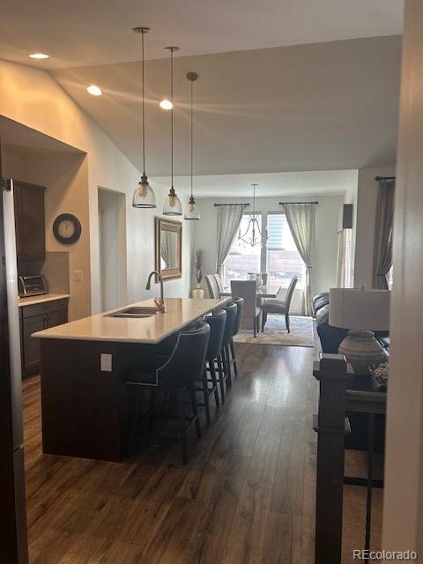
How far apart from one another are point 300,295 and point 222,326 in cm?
679

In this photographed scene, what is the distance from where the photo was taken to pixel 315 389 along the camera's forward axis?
172 inches

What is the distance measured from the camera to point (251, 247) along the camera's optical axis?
1040cm

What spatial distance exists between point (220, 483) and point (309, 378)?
2454mm

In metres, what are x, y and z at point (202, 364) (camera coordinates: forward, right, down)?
(3.06, -0.07, 0.61)

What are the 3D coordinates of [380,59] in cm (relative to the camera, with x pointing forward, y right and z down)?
(403, 165, -217)

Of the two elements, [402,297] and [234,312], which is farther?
[234,312]

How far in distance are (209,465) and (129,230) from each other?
14.9 feet

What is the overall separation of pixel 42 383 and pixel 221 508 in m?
1.50

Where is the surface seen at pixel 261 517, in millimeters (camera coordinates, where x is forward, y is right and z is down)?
(2258, 273, 1291)

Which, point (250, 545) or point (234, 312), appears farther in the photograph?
point (234, 312)

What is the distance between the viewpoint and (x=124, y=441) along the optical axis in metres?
2.88

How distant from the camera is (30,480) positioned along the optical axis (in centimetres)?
261

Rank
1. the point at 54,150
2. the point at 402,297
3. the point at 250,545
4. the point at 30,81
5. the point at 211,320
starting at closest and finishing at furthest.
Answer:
the point at 402,297 → the point at 250,545 → the point at 211,320 → the point at 30,81 → the point at 54,150

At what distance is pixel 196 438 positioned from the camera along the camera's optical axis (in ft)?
10.5

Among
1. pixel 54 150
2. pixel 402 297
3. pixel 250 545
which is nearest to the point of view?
pixel 402 297

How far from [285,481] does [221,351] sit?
1.77 meters

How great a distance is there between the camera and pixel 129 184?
660 cm

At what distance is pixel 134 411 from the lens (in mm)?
2979

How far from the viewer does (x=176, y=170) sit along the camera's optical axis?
670cm

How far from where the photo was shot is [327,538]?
1581 millimetres

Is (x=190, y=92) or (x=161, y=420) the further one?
(x=190, y=92)

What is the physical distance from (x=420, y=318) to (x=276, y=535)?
1.84 metres
